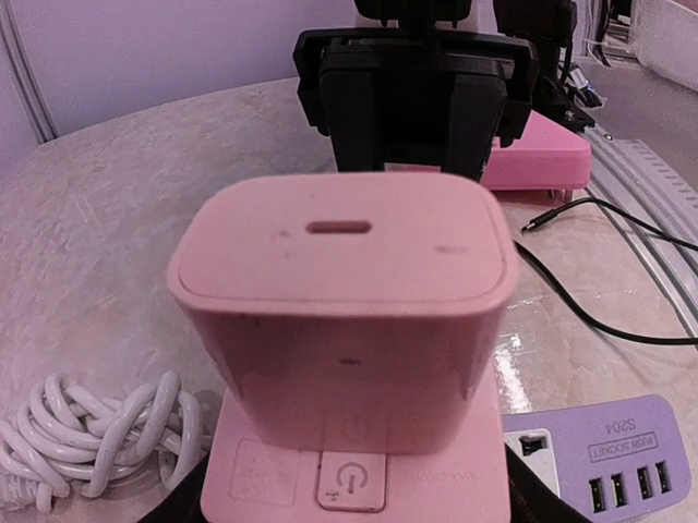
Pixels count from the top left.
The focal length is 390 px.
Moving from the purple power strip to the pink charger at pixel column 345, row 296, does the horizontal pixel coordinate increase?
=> No.
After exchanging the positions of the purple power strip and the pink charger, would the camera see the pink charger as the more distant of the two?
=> Yes.
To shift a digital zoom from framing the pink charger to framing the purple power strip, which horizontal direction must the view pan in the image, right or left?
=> Right.
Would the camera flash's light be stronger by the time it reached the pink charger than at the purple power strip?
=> Yes.
